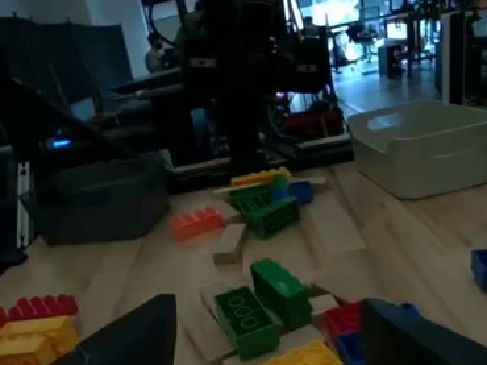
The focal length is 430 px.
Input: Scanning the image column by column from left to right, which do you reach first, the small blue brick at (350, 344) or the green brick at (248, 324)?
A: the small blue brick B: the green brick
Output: B
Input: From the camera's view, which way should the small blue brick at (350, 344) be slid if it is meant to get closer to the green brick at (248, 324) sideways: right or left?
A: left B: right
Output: A
